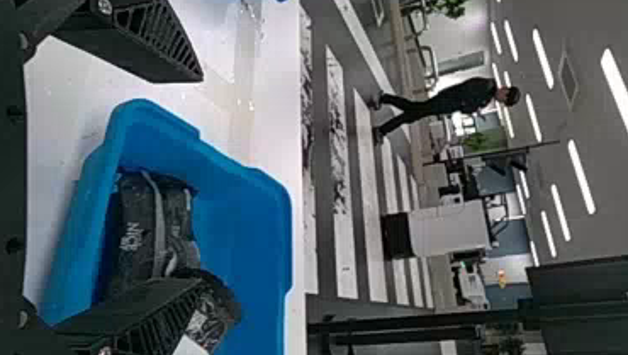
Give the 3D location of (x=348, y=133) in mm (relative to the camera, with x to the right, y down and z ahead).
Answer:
(344, -429, 3571)

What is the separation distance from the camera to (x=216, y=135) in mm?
479

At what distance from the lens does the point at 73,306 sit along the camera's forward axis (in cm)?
22.3

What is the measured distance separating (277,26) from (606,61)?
4794 millimetres

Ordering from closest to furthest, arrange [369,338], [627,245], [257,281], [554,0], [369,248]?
[257,281] < [369,338] < [369,248] < [627,245] < [554,0]

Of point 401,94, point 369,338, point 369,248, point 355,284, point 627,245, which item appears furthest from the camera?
point 401,94

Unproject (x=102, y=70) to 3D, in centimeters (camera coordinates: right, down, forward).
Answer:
(-19.3, -9.8, 34.7)

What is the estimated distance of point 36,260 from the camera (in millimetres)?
267

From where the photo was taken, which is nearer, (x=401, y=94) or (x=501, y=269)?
(x=401, y=94)

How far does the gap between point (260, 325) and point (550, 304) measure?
131.7 cm

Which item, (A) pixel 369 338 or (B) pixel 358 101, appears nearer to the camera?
(A) pixel 369 338

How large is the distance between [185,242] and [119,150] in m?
0.101

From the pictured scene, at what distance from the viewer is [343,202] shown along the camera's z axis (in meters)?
3.068

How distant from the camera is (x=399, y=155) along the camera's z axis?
19.184ft

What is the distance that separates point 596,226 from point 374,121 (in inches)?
163.84

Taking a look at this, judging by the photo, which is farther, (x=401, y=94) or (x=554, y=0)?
(x=401, y=94)

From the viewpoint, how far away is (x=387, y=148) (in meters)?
5.105

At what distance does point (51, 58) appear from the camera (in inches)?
12.05

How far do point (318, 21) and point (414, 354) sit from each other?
3857 millimetres

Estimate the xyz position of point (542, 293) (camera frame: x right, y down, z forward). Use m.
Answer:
(0.867, 0.439, 1.339)

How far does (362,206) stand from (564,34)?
4508mm

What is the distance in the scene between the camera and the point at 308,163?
2.567 meters

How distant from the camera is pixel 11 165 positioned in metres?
0.100
